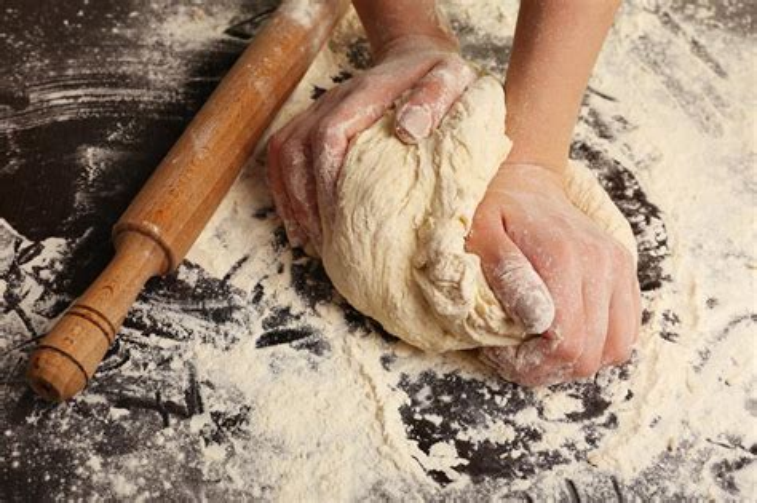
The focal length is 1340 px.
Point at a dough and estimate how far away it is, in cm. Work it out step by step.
Pixel: (433, 227)
Opposite edges: (379, 320), (503, 96)
Size in the image = sqrt((503 - 379)^2 + (320 - 96)^2) = 256 px
Actual size: about 16.8 cm
Depth = focal length * actual size / size in the image = 1340 * 16.8 / 256 = 87.9 cm
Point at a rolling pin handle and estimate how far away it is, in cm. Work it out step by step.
Pixel: (95, 318)
Opposite edges: (40, 395), (152, 238)
Size in the image = sqrt((152 - 40)^2 + (395 - 238)^2) = 193 px
Actual size: about 12.3 cm
Depth = focal length * actual size / size in the image = 1340 * 12.3 / 193 = 85.4 cm
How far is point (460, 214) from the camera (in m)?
0.864
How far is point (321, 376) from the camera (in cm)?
90.3
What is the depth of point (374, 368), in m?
0.908
